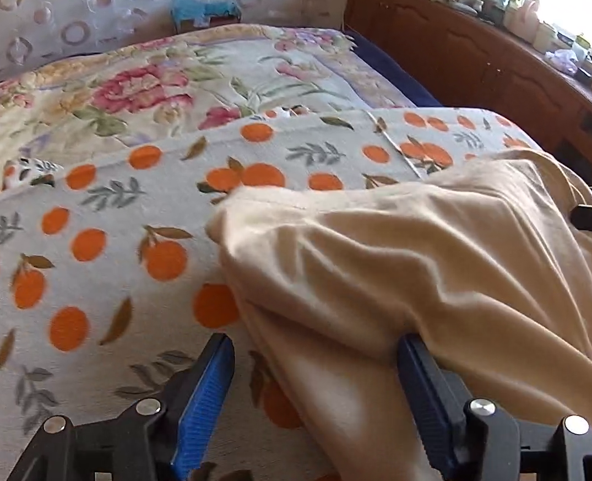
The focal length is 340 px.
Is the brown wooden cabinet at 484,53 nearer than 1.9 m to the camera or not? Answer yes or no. yes
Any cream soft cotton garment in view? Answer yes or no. yes
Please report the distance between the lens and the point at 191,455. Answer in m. 0.07 m
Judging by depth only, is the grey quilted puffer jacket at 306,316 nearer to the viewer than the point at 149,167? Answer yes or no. This photo doesn't show any grey quilted puffer jacket.
